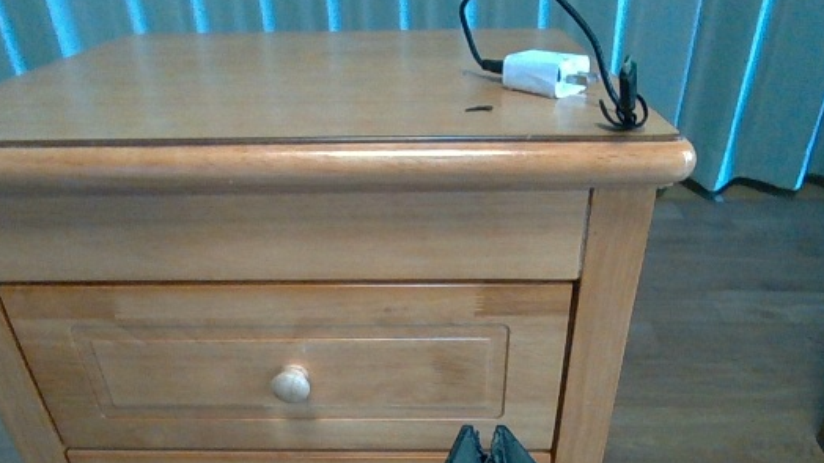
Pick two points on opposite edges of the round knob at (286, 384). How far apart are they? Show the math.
True size ≈ 2.6 cm
Edge pixels: (271, 384), (310, 384)
Size in the image = 310 - 271 = 39 px
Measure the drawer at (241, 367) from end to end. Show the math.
True size ≈ 37.1 cm
Edge pixels: (30, 368), (562, 366)
Size in the image = sqrt((562 - 30)^2 + (368 - 366)^2) = 532 px
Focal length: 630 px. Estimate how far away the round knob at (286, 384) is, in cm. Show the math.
Distance = focal length * true size / size in the image = 630 * 2.6 / 39 = 42.0 cm
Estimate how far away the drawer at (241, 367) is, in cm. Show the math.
Distance = focal length * true size / size in the image = 630 * 37.1 / 532 = 43.9 cm
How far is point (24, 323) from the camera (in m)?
0.417
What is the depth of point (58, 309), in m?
0.410
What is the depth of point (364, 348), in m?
0.419
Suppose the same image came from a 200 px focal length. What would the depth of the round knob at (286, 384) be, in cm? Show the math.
Distance = focal length * true size / size in the image = 200 * 2.6 / 39 = 13.3 cm
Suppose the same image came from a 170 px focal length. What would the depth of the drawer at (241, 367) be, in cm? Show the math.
Distance = focal length * true size / size in the image = 170 * 37.1 / 532 = 11.9 cm
